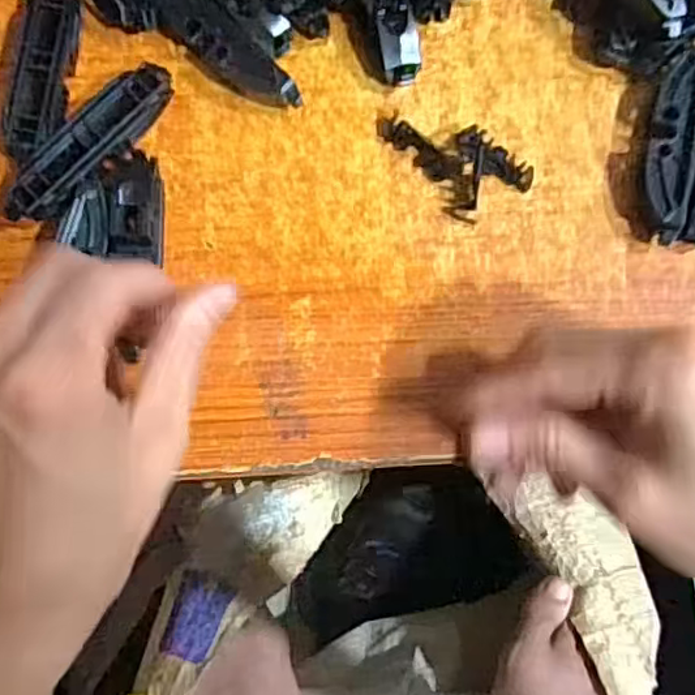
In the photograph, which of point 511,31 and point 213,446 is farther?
point 511,31

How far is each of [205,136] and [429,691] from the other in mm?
364

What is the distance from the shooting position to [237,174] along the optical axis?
0.311m

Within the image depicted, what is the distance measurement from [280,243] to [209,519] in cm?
27.9

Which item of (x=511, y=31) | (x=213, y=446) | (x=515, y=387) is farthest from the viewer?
(x=511, y=31)

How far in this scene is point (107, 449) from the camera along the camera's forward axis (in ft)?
0.684

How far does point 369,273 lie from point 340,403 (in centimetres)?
5.4

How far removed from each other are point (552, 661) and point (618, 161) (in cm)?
30.8

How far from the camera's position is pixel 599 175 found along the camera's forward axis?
315 mm

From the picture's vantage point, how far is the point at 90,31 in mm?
320

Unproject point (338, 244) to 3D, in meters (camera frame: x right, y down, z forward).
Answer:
(-0.004, -0.042, 0.308)

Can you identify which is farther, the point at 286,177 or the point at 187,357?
the point at 286,177

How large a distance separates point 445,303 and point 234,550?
10.82 inches

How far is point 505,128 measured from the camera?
0.317m

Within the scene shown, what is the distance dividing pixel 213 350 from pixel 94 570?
0.105 metres

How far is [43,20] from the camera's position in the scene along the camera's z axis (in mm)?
302

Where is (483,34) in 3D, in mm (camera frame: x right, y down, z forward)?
(57, -133, 325)

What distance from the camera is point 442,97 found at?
31.9 cm

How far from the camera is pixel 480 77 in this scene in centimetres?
32.1

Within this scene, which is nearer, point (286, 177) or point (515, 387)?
point (515, 387)

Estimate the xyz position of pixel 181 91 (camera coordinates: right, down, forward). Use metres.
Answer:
(-0.070, -0.107, 0.317)

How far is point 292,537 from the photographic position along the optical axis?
0.533 meters

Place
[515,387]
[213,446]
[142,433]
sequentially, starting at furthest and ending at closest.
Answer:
[213,446]
[515,387]
[142,433]
